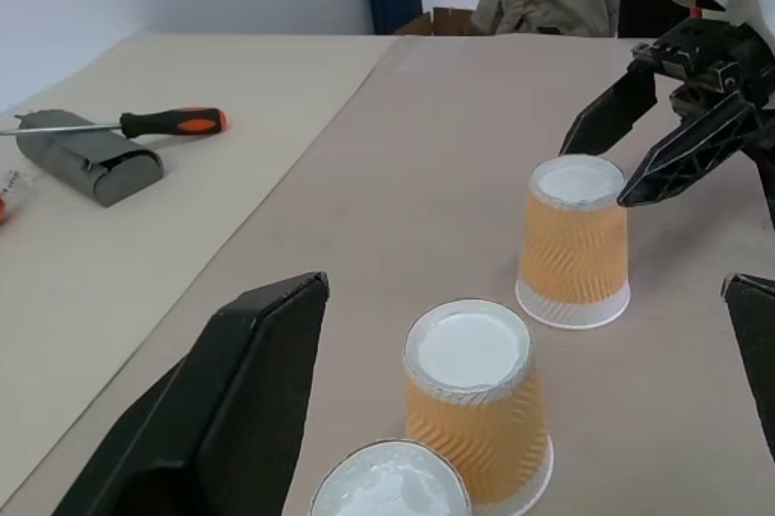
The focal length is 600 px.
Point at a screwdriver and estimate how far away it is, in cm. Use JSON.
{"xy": [183, 121], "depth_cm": 55.9}
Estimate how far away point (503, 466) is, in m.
0.245
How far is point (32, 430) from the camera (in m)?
0.321
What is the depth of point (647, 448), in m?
0.287
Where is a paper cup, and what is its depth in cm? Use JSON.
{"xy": [473, 398], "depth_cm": 22.2}
